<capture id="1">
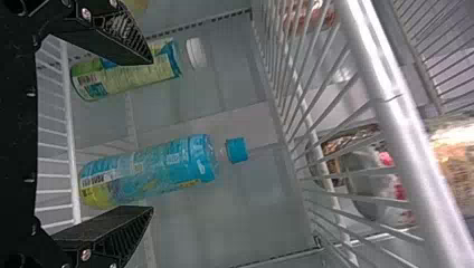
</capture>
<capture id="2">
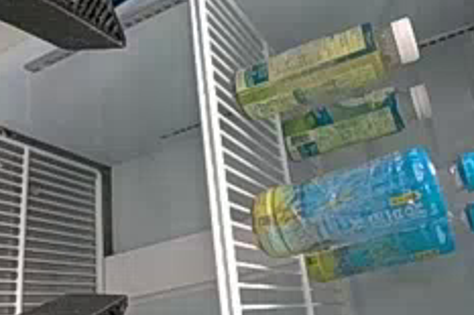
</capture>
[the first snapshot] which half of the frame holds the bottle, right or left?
Left.
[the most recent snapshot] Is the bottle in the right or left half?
Right.
